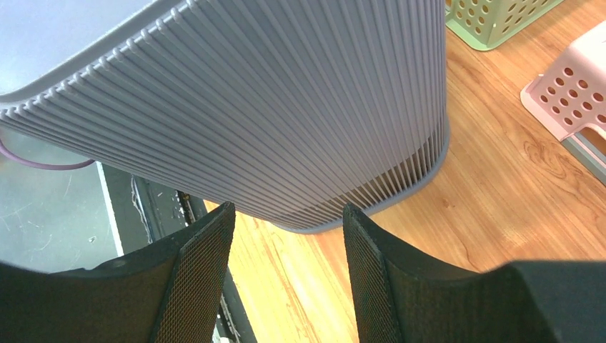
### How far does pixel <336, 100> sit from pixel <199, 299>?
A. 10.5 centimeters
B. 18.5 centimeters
A

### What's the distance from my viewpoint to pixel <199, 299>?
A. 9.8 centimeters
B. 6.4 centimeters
A

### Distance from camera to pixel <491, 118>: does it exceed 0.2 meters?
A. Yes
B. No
A

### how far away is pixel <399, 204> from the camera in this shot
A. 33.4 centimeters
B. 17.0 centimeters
A

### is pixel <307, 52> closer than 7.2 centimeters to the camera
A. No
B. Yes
A

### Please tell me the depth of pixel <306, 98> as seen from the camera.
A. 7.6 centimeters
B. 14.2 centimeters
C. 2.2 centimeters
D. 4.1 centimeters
B

